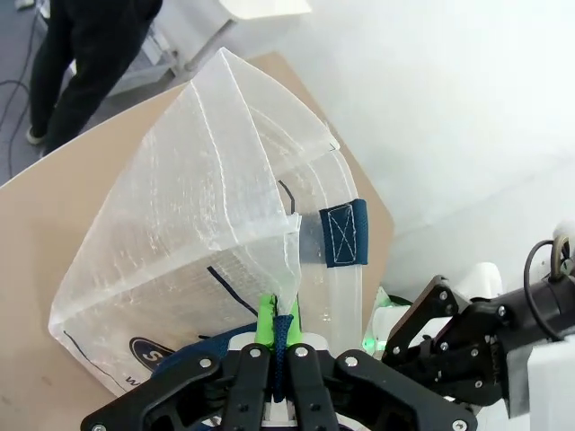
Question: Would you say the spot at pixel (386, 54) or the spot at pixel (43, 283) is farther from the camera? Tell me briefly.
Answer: The spot at pixel (386, 54) is the farther one.

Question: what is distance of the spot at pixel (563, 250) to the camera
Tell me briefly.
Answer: Roughly 17.7 centimetres.

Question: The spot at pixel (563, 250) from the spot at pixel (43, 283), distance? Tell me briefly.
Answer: Looks like 47.4 centimetres.

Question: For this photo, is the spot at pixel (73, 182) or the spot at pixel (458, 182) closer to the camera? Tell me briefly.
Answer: The spot at pixel (73, 182) is closer to the camera.

